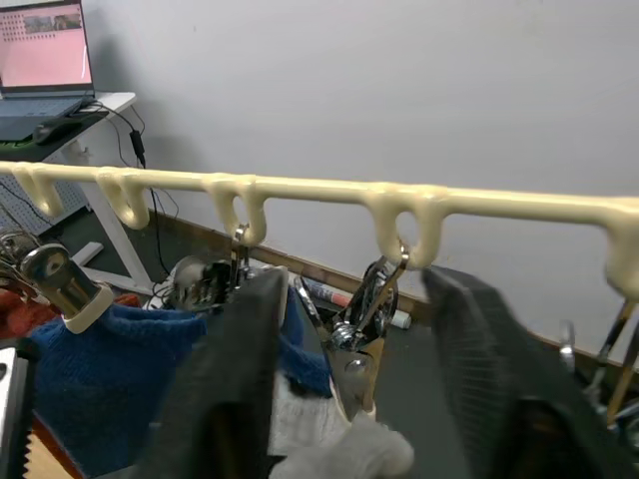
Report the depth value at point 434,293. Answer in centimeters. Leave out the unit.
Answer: 9.1
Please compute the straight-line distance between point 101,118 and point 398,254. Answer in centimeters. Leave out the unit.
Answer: 103.8
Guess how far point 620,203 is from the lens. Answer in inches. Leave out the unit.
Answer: 3.0
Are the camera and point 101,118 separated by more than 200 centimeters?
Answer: no
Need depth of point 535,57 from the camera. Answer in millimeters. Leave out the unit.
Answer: 663
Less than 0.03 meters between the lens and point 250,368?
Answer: no
